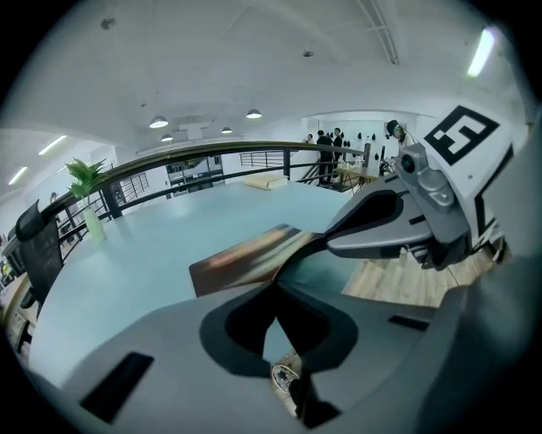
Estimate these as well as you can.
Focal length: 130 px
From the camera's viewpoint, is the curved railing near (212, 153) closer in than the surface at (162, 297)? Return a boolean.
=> False
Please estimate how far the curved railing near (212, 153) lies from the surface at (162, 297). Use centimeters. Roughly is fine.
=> ~83 centimeters.
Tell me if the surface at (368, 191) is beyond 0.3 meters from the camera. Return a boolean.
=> False
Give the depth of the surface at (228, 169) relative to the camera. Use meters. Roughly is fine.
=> ~6.70 meters.
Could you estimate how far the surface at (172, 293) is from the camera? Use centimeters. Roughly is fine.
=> ~15 centimeters.
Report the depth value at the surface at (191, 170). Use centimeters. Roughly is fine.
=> ~604 centimeters.
